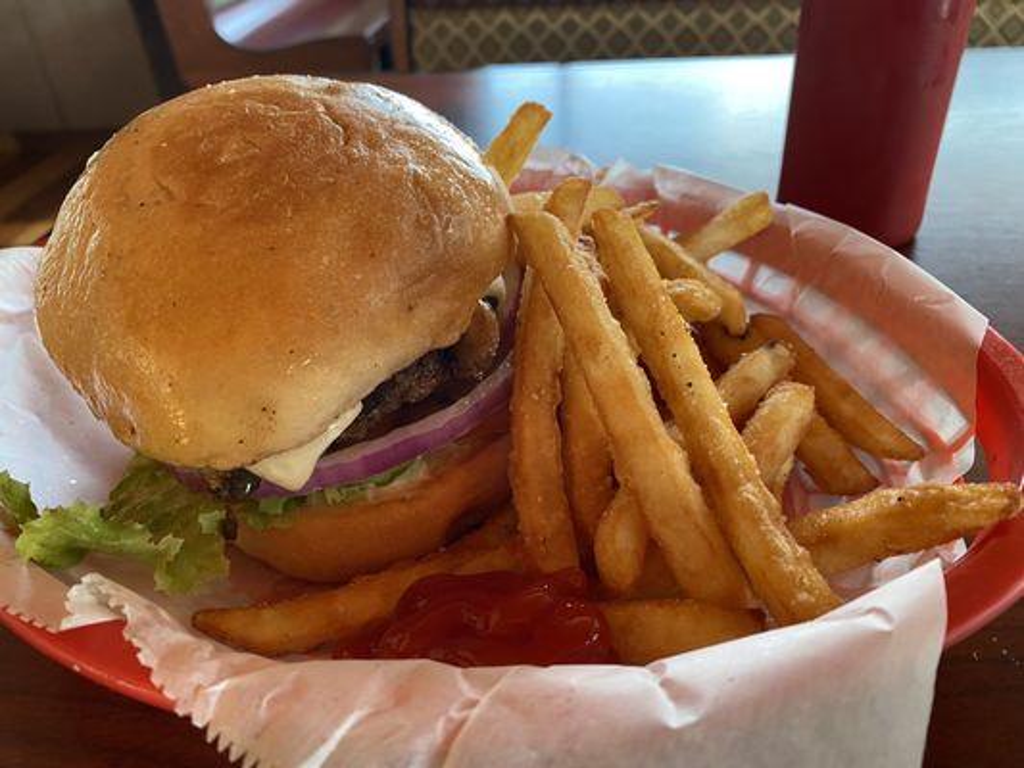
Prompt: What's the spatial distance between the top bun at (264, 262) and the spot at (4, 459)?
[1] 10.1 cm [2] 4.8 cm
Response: 1

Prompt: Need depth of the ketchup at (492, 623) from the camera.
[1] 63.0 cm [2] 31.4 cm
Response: 2

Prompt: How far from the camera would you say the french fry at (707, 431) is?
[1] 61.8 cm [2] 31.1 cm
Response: 2

